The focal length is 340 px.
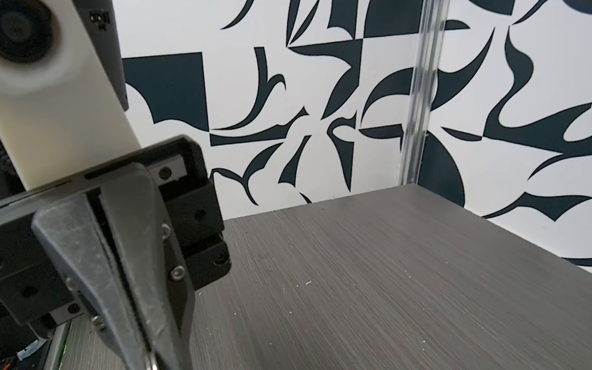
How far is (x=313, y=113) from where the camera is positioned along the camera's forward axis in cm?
76.0

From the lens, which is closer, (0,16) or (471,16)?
(0,16)

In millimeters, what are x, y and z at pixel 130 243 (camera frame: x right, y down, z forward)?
(-56, 18, 108)

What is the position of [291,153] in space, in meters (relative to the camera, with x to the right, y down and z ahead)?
(-0.017, -0.060, 0.773)

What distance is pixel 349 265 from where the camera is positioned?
0.540 meters

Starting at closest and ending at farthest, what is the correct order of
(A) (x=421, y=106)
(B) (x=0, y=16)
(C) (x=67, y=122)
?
(B) (x=0, y=16) < (C) (x=67, y=122) < (A) (x=421, y=106)

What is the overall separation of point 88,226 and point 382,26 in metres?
0.747

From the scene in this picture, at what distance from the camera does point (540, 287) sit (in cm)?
50.1

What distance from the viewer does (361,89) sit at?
0.785 m

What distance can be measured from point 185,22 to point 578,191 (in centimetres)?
65.4

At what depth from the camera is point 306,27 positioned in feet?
2.273

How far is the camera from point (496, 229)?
0.648 meters

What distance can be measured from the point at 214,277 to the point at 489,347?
14.46 inches

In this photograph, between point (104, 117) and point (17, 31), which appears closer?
point (17, 31)

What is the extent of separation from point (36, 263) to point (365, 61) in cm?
73.5

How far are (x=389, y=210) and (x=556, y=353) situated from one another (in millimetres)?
367

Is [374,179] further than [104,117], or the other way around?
[374,179]

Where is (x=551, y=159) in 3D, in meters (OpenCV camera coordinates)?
(0.383, -0.030, 0.596)

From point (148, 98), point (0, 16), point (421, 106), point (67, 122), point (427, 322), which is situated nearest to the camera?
point (0, 16)

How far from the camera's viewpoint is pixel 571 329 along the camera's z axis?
0.428 metres

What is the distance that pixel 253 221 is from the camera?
2.248 feet

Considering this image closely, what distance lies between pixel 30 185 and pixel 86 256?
2.01 inches

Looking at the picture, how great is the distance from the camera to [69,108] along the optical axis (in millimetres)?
119
